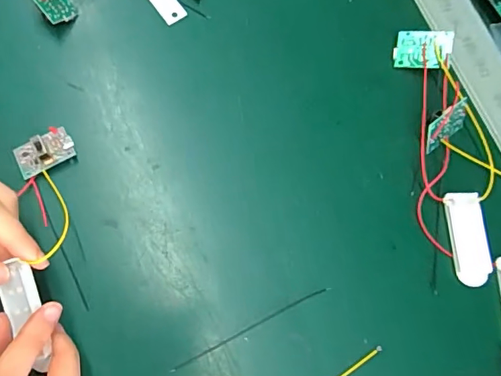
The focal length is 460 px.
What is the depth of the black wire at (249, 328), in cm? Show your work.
Opposite edges: (170, 370), (323, 288)
Real span ~ 10.4 cm
Span in the image = sqrt((323 - 170)**2 + (370 - 288)**2) = 174 px
Depth = focal length * real span / span in the image = 460 * 10.4 / 174 = 27.5 cm
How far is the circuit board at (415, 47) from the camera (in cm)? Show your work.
Opposite edges: (392, 49), (452, 50)
Real span ~ 4.2 cm
Span in the image = sqrt((452 - 392)**2 + (50 - 49)**2) = 60 px
Depth = focal length * real span / span in the image = 460 * 4.2 / 60 = 32.2 cm
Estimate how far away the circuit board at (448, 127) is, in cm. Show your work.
Opposite edges: (466, 97), (427, 154)
Real span ~ 4.6 cm
Span in the image = sqrt((466 - 427)**2 + (154 - 97)**2) = 69 px
Depth = focal length * real span / span in the image = 460 * 4.6 / 69 = 30.7 cm
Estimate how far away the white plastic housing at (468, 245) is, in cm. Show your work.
Opposite edges: (461, 192), (477, 287)
Real span ~ 6.1 cm
Span in the image = sqrt((477 - 461)**2 + (287 - 192)**2) = 96 px
Depth = focal length * real span / span in the image = 460 * 6.1 / 96 = 29.2 cm
